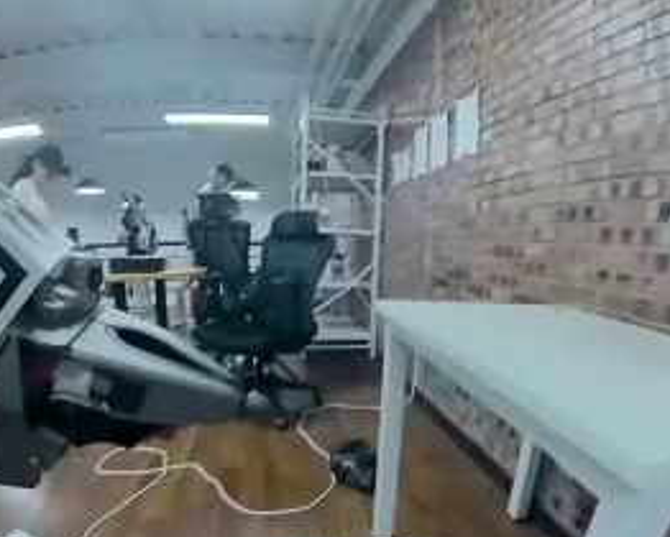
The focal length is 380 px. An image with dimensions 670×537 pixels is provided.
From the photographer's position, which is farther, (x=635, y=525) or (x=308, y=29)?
(x=308, y=29)

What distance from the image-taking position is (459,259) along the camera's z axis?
1.81 meters

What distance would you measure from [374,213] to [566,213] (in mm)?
2013

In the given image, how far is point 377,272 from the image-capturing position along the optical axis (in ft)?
10.10

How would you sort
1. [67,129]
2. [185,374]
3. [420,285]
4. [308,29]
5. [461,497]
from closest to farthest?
[185,374], [461,497], [420,285], [308,29], [67,129]

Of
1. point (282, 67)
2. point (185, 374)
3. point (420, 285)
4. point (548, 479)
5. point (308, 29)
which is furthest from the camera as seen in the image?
point (282, 67)

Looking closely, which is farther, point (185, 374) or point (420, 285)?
point (420, 285)

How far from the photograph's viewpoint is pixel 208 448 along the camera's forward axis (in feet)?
5.09

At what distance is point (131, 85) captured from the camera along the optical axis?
4544mm

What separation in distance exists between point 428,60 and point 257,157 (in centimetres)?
340.0

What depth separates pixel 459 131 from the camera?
185.2 centimetres

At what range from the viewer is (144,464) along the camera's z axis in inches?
54.34

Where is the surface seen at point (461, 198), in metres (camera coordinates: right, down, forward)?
(0.594, -0.347, 1.804)

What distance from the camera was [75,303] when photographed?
0.19m

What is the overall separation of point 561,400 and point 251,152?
5.35 meters

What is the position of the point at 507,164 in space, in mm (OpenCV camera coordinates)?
(662, -423, 1443)

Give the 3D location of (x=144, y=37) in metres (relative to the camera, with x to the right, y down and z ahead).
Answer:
(-1.893, -2.397, 3.577)

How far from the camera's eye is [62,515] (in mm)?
996

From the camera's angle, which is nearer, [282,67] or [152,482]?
[152,482]

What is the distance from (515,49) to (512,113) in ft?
0.87

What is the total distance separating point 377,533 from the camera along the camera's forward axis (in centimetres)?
99.0

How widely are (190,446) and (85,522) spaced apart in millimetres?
623

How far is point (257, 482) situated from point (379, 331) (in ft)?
6.10
